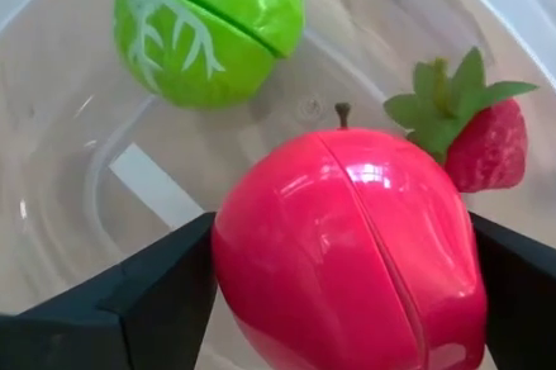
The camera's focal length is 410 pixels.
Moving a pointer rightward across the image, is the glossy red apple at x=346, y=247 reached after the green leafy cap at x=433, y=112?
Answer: no
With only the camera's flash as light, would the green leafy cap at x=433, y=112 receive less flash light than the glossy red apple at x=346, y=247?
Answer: yes
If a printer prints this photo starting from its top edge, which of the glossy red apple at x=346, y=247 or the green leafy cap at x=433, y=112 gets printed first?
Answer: the green leafy cap
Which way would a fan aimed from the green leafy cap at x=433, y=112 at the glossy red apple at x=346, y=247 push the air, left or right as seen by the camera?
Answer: left
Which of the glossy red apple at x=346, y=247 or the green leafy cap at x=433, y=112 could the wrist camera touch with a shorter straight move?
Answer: the glossy red apple
